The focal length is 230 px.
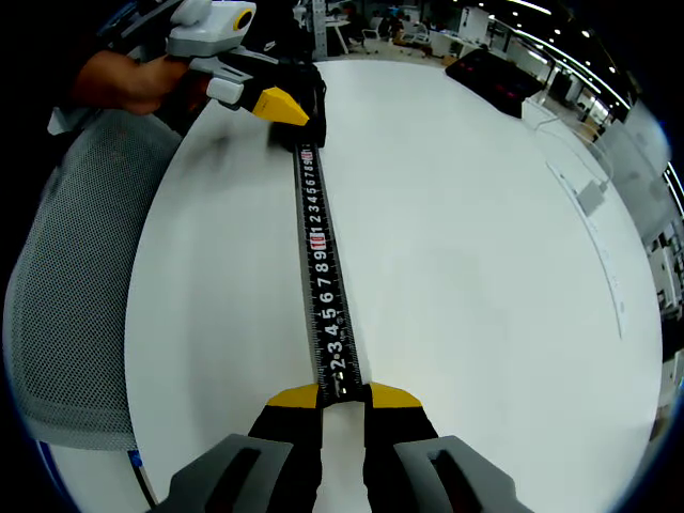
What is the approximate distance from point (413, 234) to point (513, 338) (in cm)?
11.1

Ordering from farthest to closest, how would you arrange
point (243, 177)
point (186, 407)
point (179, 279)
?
point (243, 177) → point (179, 279) → point (186, 407)

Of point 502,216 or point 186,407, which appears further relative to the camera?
point 502,216

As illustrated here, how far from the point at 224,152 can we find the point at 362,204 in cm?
18.7

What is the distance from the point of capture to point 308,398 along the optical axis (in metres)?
0.086

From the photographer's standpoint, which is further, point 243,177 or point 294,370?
point 243,177

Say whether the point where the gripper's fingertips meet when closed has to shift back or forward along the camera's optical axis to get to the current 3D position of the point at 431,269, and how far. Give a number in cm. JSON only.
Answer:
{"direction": "forward", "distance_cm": 2.4}

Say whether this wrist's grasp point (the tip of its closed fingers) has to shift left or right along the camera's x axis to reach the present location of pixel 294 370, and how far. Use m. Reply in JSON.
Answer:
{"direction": "left", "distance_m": 0.035}

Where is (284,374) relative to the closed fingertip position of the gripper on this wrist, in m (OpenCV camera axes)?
(-0.041, 0.001, 0.000)

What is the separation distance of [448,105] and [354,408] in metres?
0.383

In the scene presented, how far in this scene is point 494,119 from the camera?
240 millimetres

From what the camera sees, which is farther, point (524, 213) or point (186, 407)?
point (524, 213)

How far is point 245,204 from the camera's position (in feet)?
0.579

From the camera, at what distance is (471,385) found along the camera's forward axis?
0.119 m

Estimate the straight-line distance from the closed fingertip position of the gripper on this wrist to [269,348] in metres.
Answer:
0.054

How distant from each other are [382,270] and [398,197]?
0.067m

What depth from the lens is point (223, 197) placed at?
18.1 cm

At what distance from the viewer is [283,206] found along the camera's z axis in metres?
0.174

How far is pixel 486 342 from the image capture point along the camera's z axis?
0.424 feet

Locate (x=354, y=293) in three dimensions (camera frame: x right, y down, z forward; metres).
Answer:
(0.006, 0.014, 0.145)

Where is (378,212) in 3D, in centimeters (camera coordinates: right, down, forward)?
(2.6, -4.6, 16.8)

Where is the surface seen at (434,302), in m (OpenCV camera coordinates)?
(0.059, 0.020, 0.141)

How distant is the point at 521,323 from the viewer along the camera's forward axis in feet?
0.434

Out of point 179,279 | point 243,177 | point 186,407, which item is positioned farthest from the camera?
point 243,177

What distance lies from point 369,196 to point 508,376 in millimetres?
176

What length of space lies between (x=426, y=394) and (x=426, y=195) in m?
0.152

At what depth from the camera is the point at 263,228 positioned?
0.547 ft
